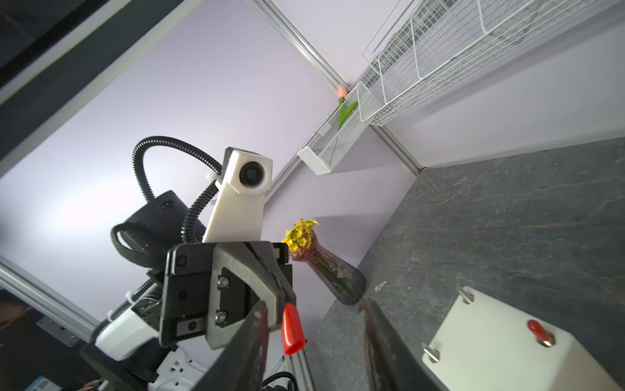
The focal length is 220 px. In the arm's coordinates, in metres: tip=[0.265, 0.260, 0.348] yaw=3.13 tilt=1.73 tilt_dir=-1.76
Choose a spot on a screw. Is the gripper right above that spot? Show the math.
Screw: pixel (222, 316)
Going straight down, the gripper lands: below the picture
Offset right in the picture ≈ -0.069 m
Offset up in the picture ≈ 0.042 m
Picture right, in the arm's axes = (cos(yaw), sin(yaw)) = (cos(3.13), sin(3.13)) = (-1.000, 0.012)
Picture up, in the arm's axes = (-sin(yaw), cos(yaw)) = (-0.012, -1.000)
Move = offset right · picture right + offset up · picture up = -0.069 · (-1.000, 0.012) + 0.042 · (-0.012, -1.000) = (0.068, -0.043) m
New position = tip + move = (0.265, 0.260) + (0.068, -0.043) = (0.333, 0.217) m
Length of the move = √(0.068² + (-0.043)²) = 0.080 m
Lined up (within 0.02 m)? 0.080 ≥ 0.02, so no
